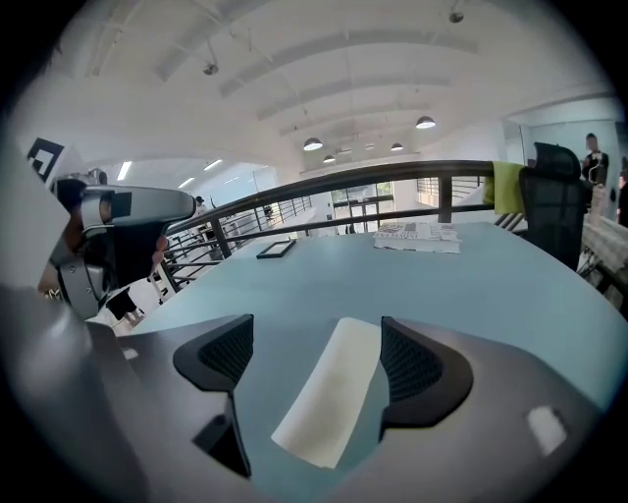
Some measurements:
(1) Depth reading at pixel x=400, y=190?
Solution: 17.3 feet
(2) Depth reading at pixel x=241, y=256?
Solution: 2.0 feet
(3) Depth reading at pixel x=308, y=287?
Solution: 1.1 feet
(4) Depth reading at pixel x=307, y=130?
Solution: 13.9 feet
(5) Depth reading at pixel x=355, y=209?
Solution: 20.5 feet
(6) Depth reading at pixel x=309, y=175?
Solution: 19.5 feet
